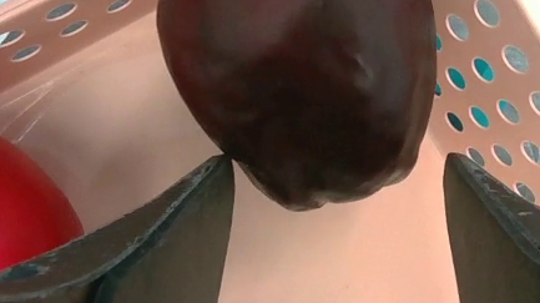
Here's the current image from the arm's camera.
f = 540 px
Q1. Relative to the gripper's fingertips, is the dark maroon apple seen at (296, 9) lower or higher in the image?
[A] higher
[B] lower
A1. A

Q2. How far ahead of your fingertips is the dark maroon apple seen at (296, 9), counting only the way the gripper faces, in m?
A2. 0.015 m.

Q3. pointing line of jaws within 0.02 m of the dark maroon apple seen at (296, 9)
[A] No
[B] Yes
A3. A

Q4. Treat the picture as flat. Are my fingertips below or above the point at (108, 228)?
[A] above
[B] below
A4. A

